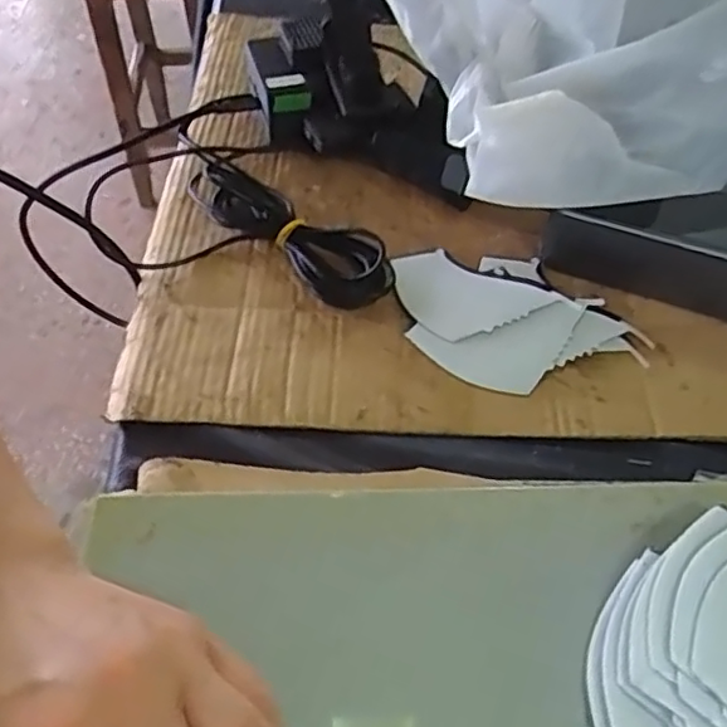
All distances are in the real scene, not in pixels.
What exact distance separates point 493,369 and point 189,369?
16.5 cm

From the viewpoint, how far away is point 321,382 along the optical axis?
0.396 m

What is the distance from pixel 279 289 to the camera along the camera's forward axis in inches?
17.60

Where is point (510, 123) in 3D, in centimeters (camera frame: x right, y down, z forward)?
(7.8, -12.7, 38.9)

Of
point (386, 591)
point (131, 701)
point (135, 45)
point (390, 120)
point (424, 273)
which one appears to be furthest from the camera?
point (135, 45)

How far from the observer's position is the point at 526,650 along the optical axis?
277 millimetres

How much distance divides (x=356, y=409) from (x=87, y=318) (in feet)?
3.446

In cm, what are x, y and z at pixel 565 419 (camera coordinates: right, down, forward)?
(10.6, 2.9, 39.0)

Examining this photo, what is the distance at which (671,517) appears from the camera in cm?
31.3

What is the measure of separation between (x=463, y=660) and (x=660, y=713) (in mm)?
68

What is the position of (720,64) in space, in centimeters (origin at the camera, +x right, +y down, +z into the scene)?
(20.9, -17.6, 42.8)

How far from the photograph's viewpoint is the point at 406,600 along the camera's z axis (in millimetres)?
287

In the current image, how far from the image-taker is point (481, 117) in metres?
0.391

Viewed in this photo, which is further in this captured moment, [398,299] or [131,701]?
[398,299]

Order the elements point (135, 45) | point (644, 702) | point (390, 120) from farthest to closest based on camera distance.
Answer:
point (135, 45)
point (390, 120)
point (644, 702)

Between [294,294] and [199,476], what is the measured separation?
0.141 m

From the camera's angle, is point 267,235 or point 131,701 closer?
point 131,701

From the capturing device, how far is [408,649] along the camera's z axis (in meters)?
0.279

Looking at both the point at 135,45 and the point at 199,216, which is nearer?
the point at 199,216

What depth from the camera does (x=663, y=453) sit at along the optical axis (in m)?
0.382

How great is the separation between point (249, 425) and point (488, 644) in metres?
0.165

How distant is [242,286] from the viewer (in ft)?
1.467

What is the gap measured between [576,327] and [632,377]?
41 millimetres
